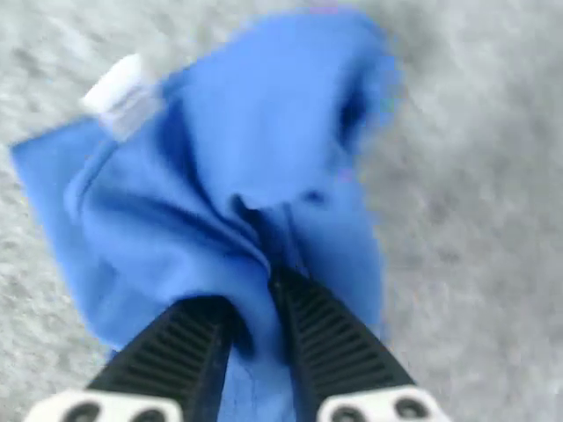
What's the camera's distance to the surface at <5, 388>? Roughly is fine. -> 20 cm
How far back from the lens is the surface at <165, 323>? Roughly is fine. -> 10 cm
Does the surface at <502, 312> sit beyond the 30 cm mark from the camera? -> no
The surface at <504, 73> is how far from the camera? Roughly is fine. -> 13 cm
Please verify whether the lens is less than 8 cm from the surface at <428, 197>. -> no
